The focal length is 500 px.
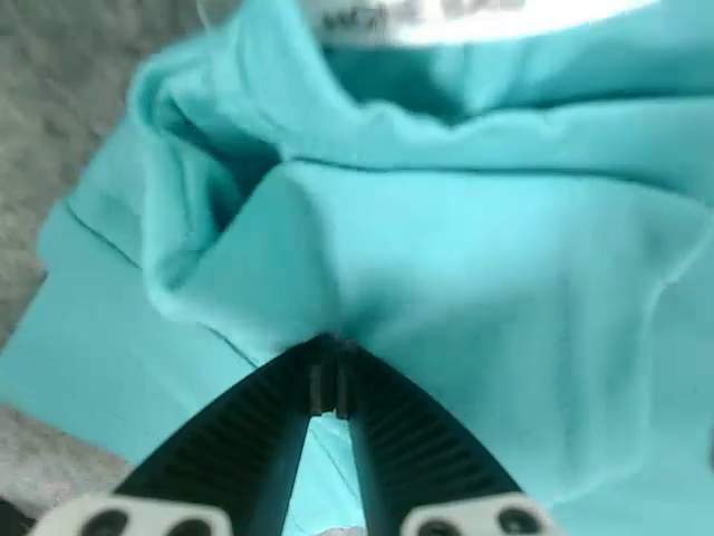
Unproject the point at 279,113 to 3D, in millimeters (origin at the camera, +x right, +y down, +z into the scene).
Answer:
(-15, -26, 86)

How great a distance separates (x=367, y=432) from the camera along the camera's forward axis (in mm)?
98

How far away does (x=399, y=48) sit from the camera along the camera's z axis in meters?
0.083

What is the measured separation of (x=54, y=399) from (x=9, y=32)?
0.113 m

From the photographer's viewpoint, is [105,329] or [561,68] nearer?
[561,68]

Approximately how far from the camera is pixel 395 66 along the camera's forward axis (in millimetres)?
84

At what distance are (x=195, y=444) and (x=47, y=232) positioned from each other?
0.063m

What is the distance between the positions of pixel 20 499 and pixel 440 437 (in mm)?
207

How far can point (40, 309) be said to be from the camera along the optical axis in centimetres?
13.2

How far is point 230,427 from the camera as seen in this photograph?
0.095m

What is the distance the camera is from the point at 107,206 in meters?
0.109

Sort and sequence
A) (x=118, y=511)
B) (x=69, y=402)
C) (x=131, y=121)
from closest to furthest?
(x=118, y=511), (x=131, y=121), (x=69, y=402)

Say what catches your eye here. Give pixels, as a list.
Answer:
- teal shirt (446, 223)

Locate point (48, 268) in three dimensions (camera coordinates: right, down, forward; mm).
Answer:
(-77, 0, 122)

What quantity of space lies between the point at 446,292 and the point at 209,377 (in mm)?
72

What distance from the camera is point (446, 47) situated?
82 mm

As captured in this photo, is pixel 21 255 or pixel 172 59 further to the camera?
pixel 21 255

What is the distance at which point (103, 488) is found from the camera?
193 millimetres
